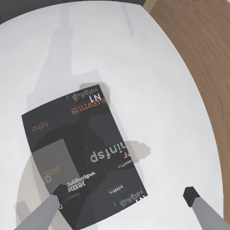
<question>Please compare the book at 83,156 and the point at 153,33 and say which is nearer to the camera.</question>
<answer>That's the book at 83,156.</answer>
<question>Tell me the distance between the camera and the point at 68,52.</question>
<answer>That's 212 mm.</answer>
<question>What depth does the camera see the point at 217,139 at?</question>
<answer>284 mm from the camera.</answer>
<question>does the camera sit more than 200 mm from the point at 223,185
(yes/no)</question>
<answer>Yes.</answer>
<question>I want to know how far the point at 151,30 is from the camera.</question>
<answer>It's 297 mm away.</answer>
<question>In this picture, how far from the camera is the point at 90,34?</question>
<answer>238 mm or so.</answer>
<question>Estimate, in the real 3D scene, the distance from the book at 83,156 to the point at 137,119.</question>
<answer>Estimated: 103 mm.</answer>
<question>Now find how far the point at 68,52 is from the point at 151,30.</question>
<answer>Approximately 243 mm.</answer>
